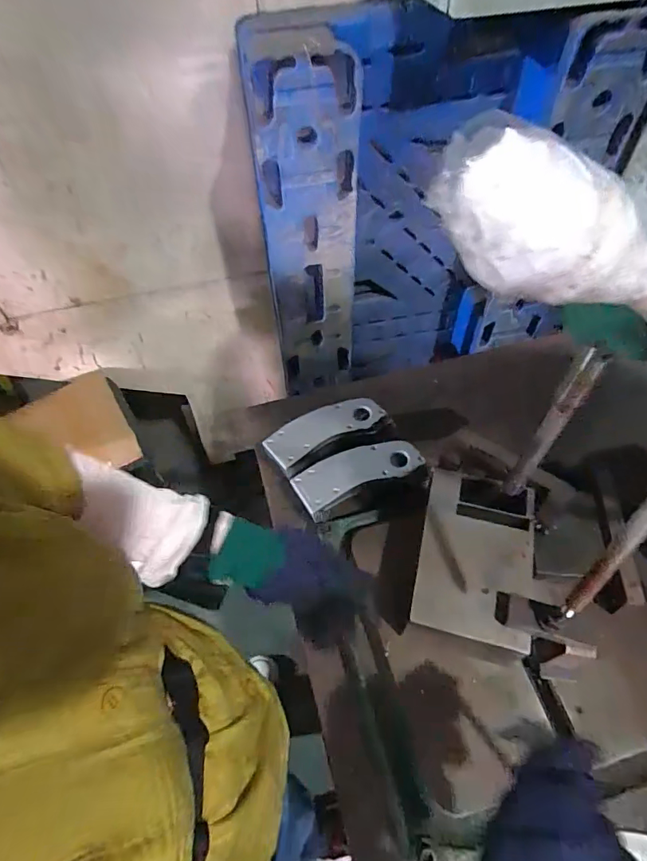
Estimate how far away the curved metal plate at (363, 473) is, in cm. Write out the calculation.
Edges: (301, 503), (413, 445)
Actual size ≈ 17.4 cm
Size in pixels = √((413 − 301)² + (503 − 445)²) = 126 px
Focal length ≈ 470 px
Depth = focal length × actual size ÷ size in pixels = 470 × 17.4 ÷ 126 = 64.9 cm
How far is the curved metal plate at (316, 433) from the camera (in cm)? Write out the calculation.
Edges: (270, 459), (376, 403)
Actual size ≈ 17.9 cm
Size in pixels = √((376 − 270)² + (459 − 403)²) = 120 px
Depth = focal length × actual size ÷ size in pixels = 470 × 17.9 ÷ 120 = 70.1 cm
